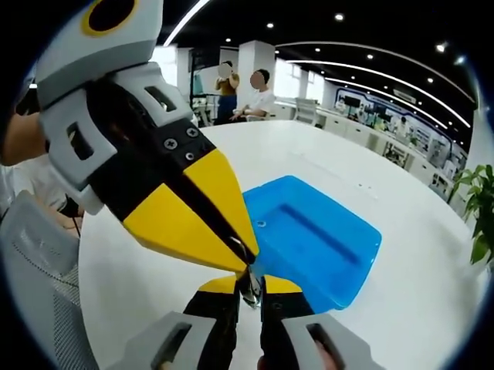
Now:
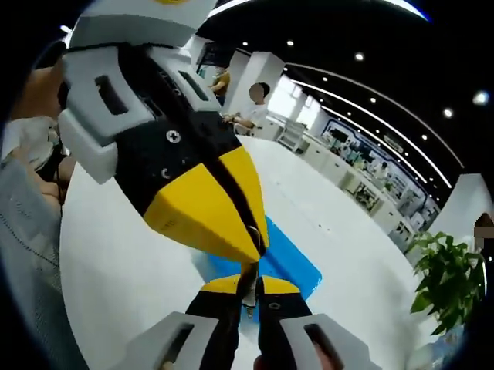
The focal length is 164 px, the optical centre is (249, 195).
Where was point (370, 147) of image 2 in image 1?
[384, 105]
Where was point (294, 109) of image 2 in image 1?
[300, 88]
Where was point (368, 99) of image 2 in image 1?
[365, 57]
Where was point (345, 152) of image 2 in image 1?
[362, 117]
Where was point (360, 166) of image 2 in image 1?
[381, 127]
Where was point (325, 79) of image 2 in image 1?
[318, 49]
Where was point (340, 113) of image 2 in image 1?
[345, 80]
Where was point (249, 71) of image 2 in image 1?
[243, 63]
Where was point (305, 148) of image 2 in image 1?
[323, 122]
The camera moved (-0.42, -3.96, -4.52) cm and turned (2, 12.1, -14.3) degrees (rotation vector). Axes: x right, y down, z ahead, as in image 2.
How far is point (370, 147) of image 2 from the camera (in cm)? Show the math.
Match in image 1: (384, 105)
Lens distortion: too large to triangulate
Estimated depth ≈ 422.6 cm
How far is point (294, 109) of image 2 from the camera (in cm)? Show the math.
Match in image 1: (300, 88)
Lens distortion: too large to triangulate
Estimated depth ≈ 501.3 cm
